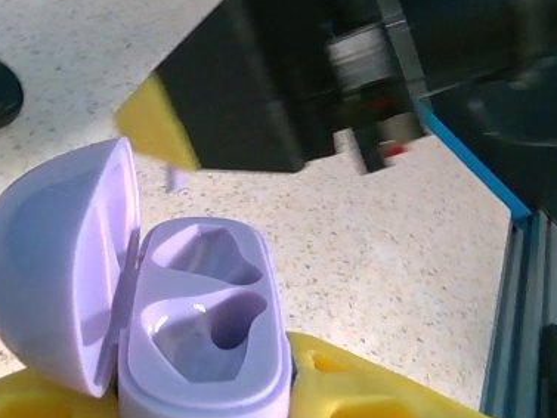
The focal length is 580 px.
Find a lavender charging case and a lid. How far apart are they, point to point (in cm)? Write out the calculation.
Lavender charging case: pixel (173, 312), depth: about 7.1 cm
Lid: pixel (58, 238), depth: about 6.5 cm
Gap across the image: about 1.6 cm
Depth gap = 7.1 - 6.5 = 0.6 cm
Distance = sqrt(gap across the image^2 + depth gap^2) = sqrt(1.6^2 + 0.6^2) = 1.7 cm
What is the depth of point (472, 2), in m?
0.159
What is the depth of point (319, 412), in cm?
6.5
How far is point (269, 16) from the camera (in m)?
0.168
